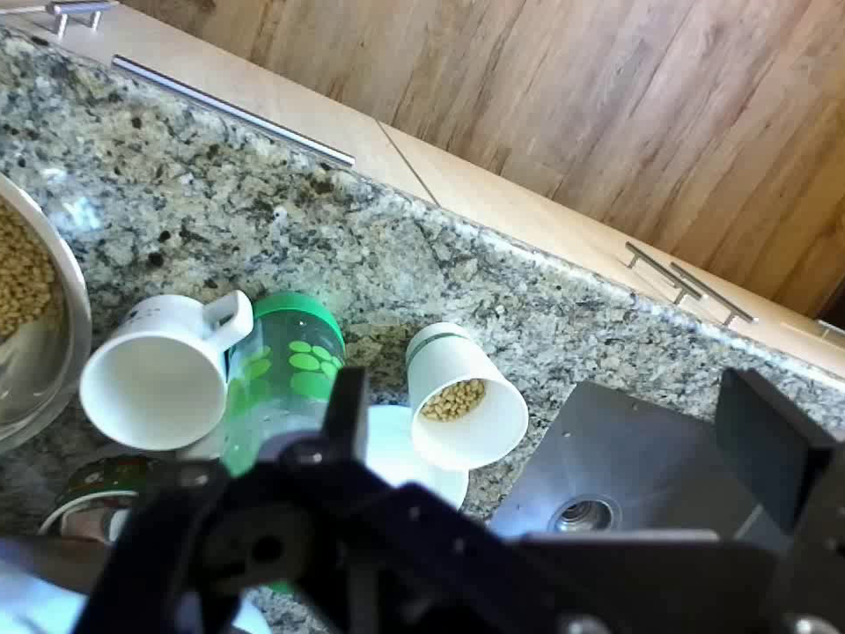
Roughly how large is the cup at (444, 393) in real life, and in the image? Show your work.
True size ≈ 12.0 cm
Opposite edges: (406, 349), (500, 458)
Size in the image = √((500 − 406)² + (458 − 349)²) = 144 px
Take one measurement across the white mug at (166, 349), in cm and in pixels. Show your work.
True size ≈ 11.5 cm
Opposite edges: (134, 447), (185, 296)
Size in the image = √((185 − 134)² + (447 − 296)²) = 159 px
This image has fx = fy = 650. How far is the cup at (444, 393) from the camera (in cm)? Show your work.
Depth = focal length × true size ÷ size in the image = 650 × 12.0 ÷ 144 = 54.2 cm
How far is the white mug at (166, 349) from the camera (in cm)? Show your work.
Depth = focal length × true size ÷ size in the image = 650 × 11.5 ÷ 159 = 47.0 cm
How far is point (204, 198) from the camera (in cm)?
48.3
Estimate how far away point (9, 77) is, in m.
0.423
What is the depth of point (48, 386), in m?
0.450
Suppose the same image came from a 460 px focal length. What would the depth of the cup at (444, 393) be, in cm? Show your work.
Depth = focal length × true size ÷ size in the image = 460 × 12.0 ÷ 144 = 38.3 cm
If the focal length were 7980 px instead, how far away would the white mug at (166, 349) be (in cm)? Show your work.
Depth = focal length × true size ÷ size in the image = 7980 × 11.5 ÷ 159 = 577.2 cm
